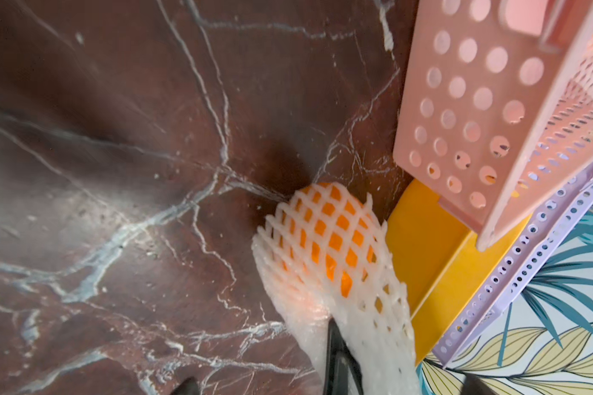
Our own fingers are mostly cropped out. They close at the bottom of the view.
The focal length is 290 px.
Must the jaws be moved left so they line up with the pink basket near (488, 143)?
no

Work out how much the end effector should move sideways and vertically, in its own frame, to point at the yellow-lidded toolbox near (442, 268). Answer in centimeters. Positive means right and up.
7.8, -2.5

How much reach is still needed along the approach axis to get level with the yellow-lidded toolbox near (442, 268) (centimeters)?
10.0

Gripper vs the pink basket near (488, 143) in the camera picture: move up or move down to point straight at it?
up

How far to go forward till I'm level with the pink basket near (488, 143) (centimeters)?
6.8

